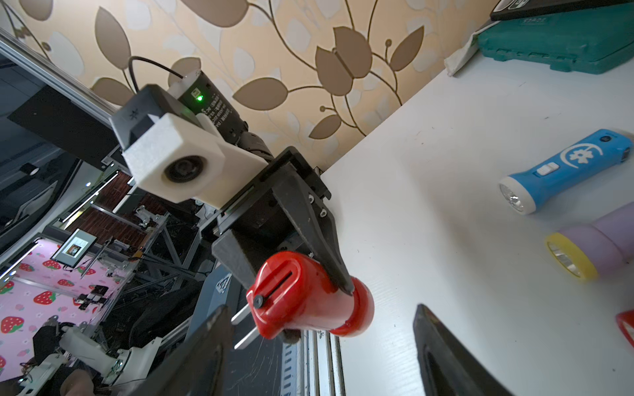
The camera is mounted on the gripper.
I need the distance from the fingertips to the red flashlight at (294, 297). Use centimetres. 2.2
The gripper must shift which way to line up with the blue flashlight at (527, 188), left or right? right
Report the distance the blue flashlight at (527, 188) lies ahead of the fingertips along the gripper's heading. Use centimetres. 17.3
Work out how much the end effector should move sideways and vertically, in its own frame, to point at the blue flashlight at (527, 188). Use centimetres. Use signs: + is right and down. 23.6, 2.3
